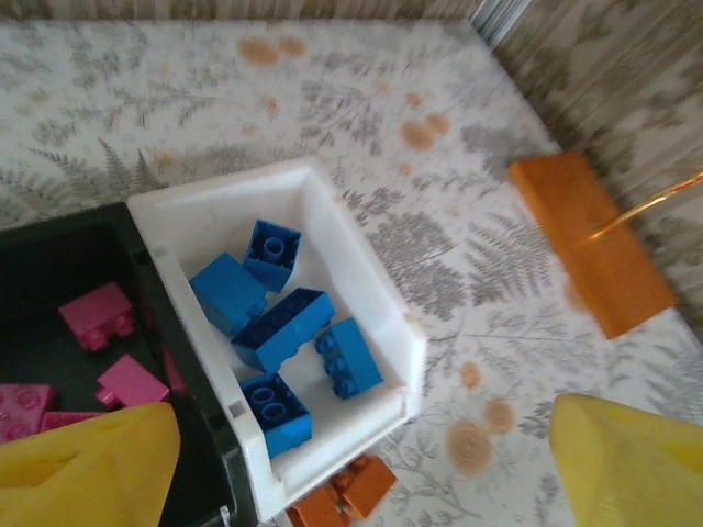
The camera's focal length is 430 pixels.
* **closer to viewer the black container located at <66, 253> vs pixel <104, 69>:** The black container located at <66, 253>
* **less depth (the white container located at <363, 264> vs pixel <519, 350>):** The white container located at <363, 264>
* **measured distance the white container located at <363, 264> to the black container located at <66, 253>:** 16.1 cm
* **lens-to-pixel <17, 134> distance:** 29.5 cm
